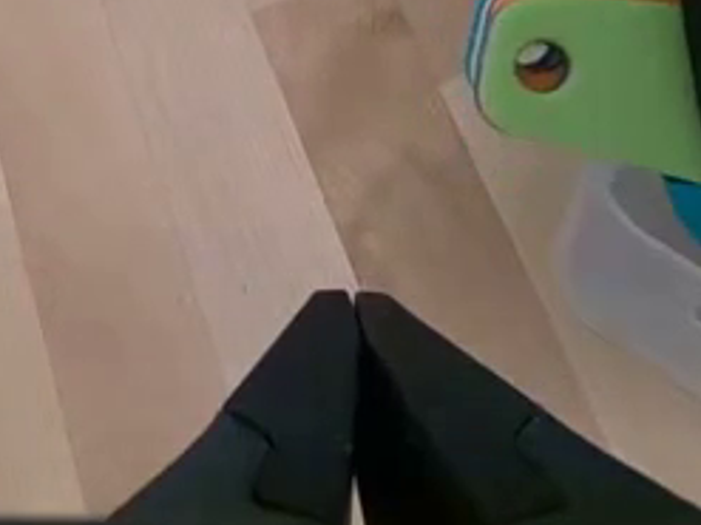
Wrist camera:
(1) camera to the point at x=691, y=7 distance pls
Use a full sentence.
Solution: The point at x=691, y=7 has a depth from the camera of 16.6 centimeters.
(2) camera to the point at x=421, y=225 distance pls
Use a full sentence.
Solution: The point at x=421, y=225 has a depth from the camera of 28.2 centimeters.
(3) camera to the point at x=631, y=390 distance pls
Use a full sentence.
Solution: The point at x=631, y=390 has a depth from the camera of 26.8 centimeters.
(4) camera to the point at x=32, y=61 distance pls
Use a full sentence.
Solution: The point at x=32, y=61 has a depth from the camera of 29.7 centimeters.
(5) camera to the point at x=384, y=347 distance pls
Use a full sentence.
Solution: The point at x=384, y=347 has a depth from the camera of 9.0 centimeters.
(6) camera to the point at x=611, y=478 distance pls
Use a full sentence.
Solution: The point at x=611, y=478 has a depth from the camera of 6.8 centimeters.
